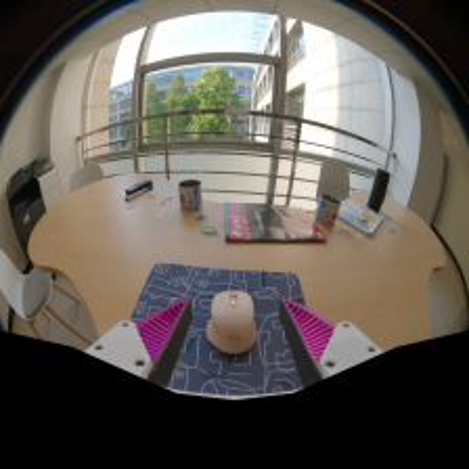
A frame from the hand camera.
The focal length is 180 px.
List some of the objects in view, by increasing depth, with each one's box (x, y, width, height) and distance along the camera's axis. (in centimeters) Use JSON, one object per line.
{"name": "dark blue mouse pad", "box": [132, 264, 172, 132], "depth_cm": 20.2}
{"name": "beige computer mouse", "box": [207, 291, 48, 63], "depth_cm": 21.8}
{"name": "printed mug", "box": [314, 195, 27, 29], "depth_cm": 51.0}
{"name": "magazine", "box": [224, 203, 103, 40], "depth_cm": 52.4}
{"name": "printed mug", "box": [178, 180, 23, 31], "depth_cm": 52.7}
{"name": "magazine", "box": [339, 199, 44, 38], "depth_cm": 61.2}
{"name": "black cylindrical bottle", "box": [368, 168, 21, 43], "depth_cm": 61.5}
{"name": "black stapler", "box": [126, 180, 27, 21], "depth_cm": 70.4}
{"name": "white chair", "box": [316, 159, 34, 44], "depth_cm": 134.9}

